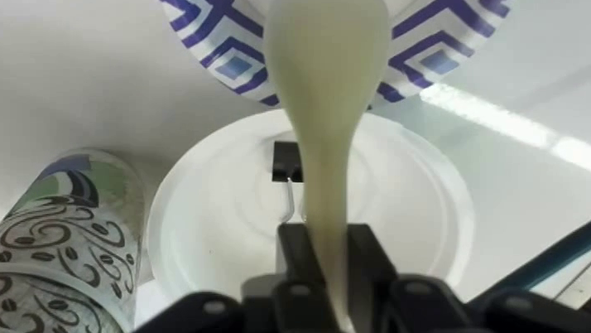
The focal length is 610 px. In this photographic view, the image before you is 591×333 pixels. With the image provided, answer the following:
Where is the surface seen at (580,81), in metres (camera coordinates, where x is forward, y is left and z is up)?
(0.309, -0.134, 0.040)

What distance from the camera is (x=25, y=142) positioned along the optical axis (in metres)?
0.311

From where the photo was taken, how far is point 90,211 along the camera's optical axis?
265 millimetres

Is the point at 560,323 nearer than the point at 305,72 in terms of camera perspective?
Yes

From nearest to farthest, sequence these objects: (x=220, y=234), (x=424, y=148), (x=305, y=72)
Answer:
(x=305, y=72)
(x=424, y=148)
(x=220, y=234)

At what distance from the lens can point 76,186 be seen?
0.911 feet

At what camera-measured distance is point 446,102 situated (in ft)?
1.021

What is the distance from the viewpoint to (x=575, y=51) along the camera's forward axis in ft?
0.988

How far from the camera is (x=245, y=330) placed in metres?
0.120

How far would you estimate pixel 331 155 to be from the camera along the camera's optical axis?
16.9 centimetres

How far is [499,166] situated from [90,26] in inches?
8.61

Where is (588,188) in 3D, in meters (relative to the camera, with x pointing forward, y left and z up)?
(0.340, -0.152, -0.012)

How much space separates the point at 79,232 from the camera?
0.247 m

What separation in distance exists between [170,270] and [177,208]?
0.039m

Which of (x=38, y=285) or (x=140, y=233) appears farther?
(x=140, y=233)

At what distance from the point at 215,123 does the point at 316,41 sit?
0.148 m

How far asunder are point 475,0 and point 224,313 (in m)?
0.188

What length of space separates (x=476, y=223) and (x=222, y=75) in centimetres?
17.2

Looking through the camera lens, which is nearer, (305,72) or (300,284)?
(300,284)

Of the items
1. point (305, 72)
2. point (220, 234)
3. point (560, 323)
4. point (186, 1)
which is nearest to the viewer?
point (560, 323)

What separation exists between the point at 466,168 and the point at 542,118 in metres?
0.043

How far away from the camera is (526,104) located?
314 mm

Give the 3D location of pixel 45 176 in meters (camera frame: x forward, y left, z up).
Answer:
(0.293, 0.126, -0.005)
